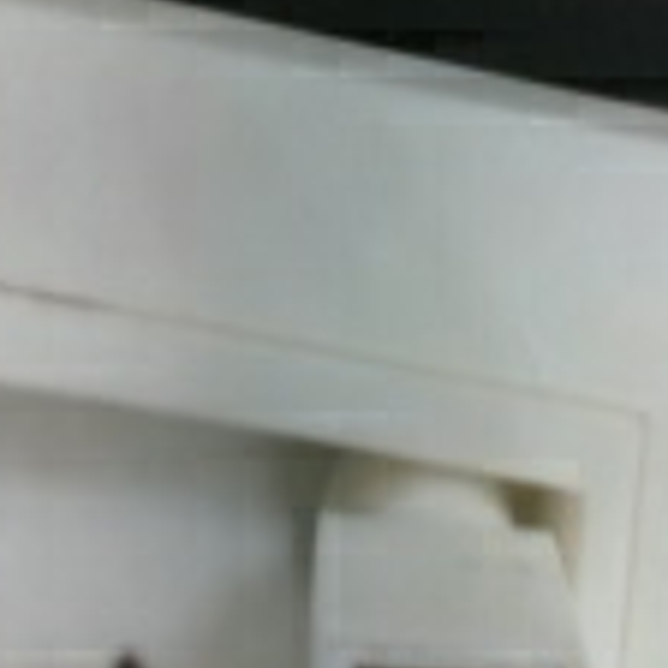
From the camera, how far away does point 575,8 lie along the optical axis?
143mm

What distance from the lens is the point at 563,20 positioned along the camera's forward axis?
0.468ft

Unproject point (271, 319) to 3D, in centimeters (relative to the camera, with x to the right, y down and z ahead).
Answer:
(-0.8, -0.1, 12.0)

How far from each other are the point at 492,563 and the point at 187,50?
0.05m

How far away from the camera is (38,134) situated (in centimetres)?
11.7

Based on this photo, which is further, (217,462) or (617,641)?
(217,462)

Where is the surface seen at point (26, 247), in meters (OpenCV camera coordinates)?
(-0.038, -0.006, 0.119)

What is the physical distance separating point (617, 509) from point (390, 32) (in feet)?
0.17

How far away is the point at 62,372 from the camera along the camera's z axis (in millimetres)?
121

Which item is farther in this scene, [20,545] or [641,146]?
[20,545]

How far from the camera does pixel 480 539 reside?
0.401 ft

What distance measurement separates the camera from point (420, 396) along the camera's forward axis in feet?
0.40

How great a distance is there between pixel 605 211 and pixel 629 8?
33mm

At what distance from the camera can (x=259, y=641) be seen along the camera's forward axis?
15.6 cm

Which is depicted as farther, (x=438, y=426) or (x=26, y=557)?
(x=26, y=557)

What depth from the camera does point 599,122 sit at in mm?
120

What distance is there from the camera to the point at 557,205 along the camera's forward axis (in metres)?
0.12

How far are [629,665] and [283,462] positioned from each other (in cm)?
5.6

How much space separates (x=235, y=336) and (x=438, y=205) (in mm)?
27

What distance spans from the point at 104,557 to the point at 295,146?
2.31 inches

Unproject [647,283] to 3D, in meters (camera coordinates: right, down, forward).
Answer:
(0.040, -0.004, 0.119)
